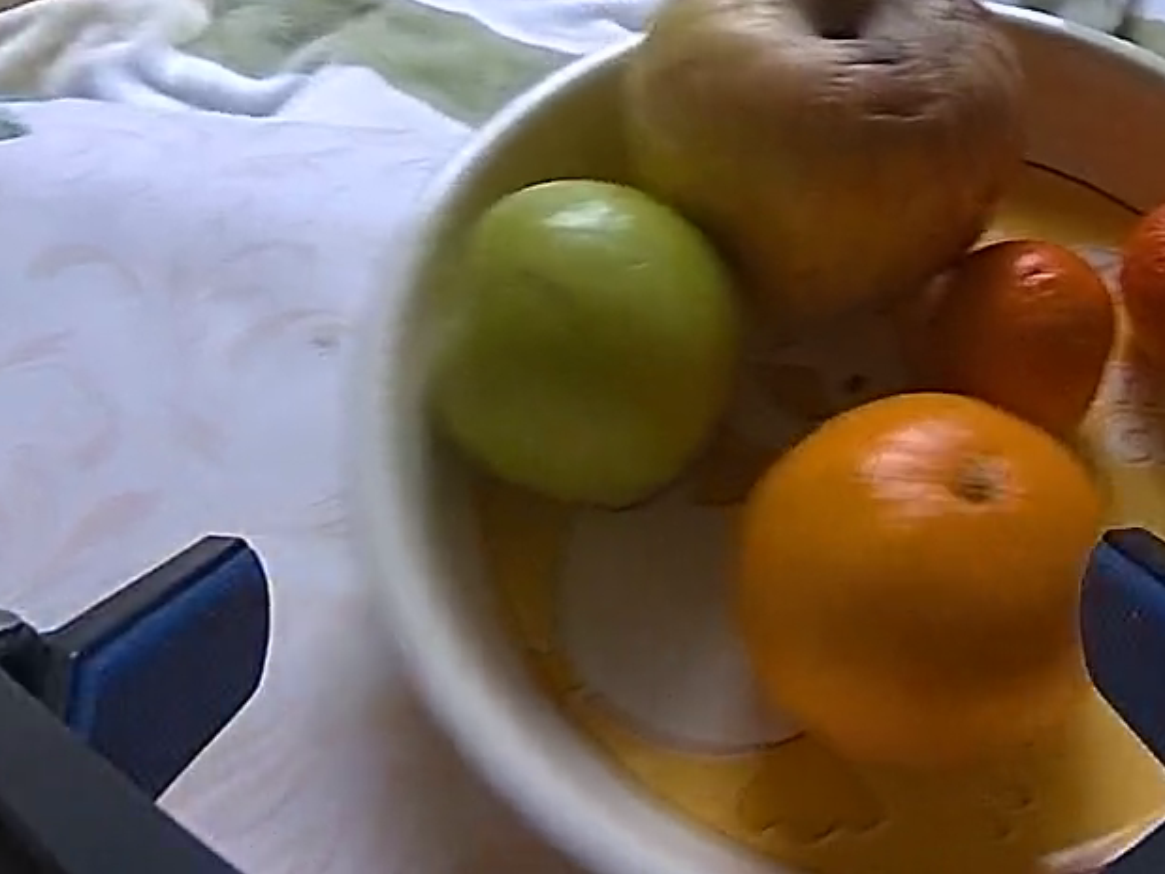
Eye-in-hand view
Question: Would a line sliding down from the top of the photo reach the large orange at (919, 579) before the green apple at (580, 343)?
Answer: No

Question: Which side of the green apple at (580, 343) is the large orange at (919, 579) on, left or right?
Answer: Right

Question: To wedge a folded napkin into the gap between the green apple at (580, 343) and the wrinkled brown apple at (825, 108), which side of the green apple at (580, 343) should it go against, from the camera's view: right or left?
Answer: Right

